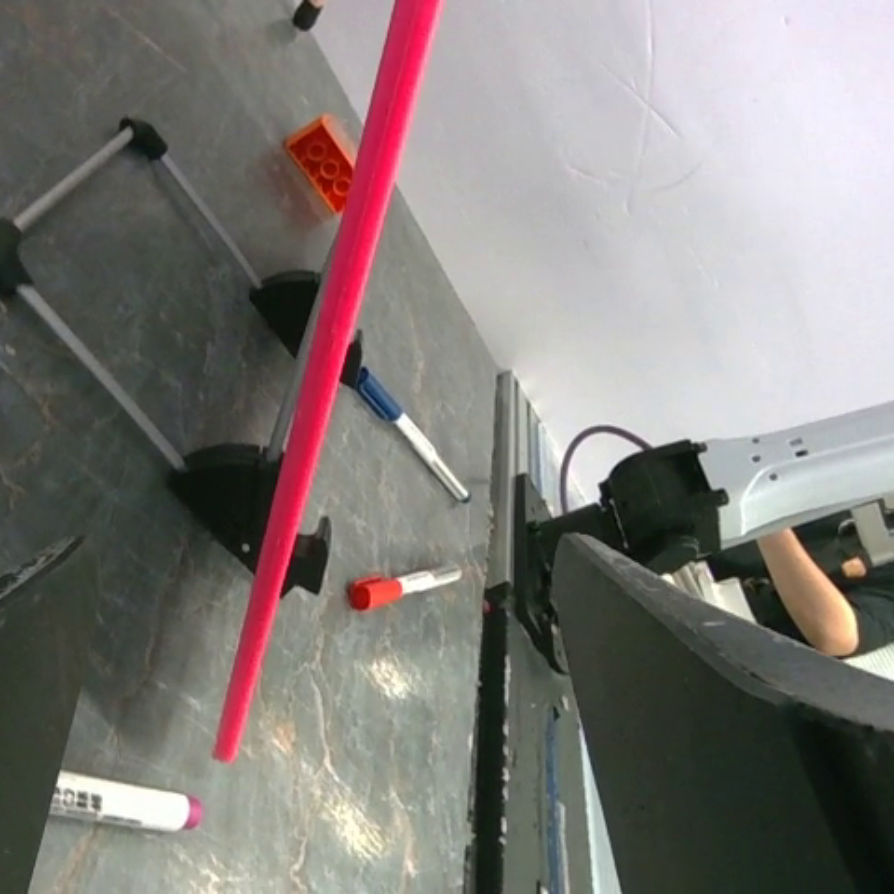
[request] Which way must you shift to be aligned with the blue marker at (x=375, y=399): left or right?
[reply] right
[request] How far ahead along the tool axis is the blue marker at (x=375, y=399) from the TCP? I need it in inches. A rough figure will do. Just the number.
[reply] 10
